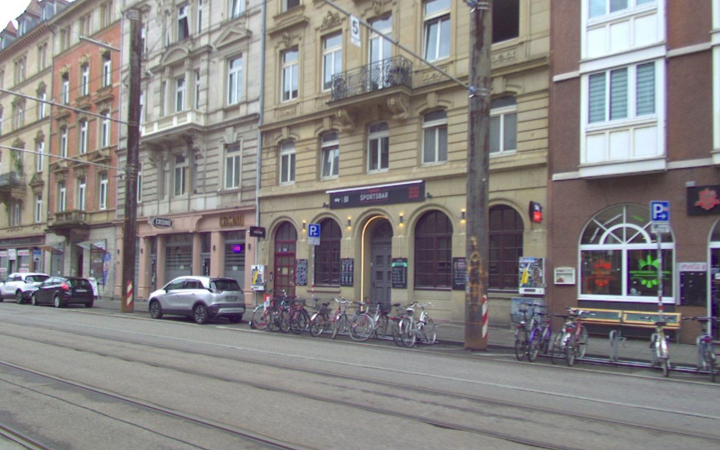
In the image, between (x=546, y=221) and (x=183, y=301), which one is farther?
(x=183, y=301)

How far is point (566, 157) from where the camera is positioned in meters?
15.7

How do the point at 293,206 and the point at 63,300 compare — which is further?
the point at 63,300

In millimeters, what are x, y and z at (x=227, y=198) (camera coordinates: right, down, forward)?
(-6024, -1164, 23744)

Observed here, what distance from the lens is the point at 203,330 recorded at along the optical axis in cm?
1499

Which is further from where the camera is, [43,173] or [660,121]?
[43,173]

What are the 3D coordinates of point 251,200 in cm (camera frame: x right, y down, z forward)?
(-471, -105, 2284)

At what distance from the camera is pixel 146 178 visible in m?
27.5

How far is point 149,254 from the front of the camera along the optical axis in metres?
27.2

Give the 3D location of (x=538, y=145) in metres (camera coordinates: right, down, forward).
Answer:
(5.03, -2.17, 16.12)

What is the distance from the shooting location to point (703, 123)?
13972mm

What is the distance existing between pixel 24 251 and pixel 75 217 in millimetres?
9659

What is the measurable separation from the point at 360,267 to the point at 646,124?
9627mm

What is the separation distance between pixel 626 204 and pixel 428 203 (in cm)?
559

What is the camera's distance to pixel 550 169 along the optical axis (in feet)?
52.2

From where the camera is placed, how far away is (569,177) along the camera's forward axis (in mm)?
15475

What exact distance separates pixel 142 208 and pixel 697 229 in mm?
23978

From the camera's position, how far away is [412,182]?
18.1 meters

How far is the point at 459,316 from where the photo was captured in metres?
16.9

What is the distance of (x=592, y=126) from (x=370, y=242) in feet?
26.9

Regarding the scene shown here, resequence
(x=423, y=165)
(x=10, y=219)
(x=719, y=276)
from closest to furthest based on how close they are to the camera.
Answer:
(x=719, y=276), (x=423, y=165), (x=10, y=219)

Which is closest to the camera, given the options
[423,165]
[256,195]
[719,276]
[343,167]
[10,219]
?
[719,276]

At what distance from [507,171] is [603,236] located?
3.17 metres
